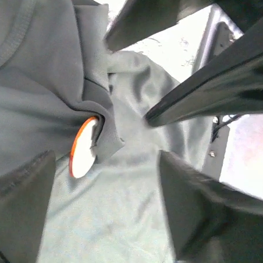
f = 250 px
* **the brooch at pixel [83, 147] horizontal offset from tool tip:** 15 mm left
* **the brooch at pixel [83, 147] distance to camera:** 164 mm
